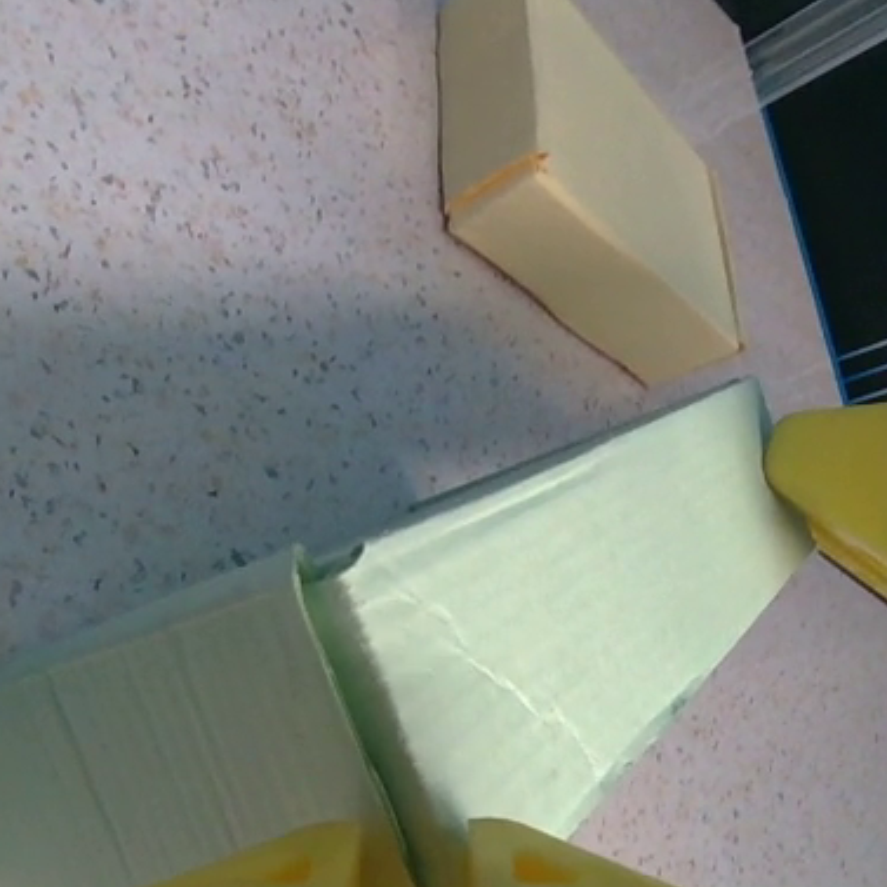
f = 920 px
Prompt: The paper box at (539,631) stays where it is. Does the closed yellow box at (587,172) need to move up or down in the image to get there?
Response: Down

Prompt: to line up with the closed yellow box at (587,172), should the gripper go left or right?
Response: Right

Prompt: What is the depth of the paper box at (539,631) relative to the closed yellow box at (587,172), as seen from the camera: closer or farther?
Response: Closer

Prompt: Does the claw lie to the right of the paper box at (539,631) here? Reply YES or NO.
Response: NO

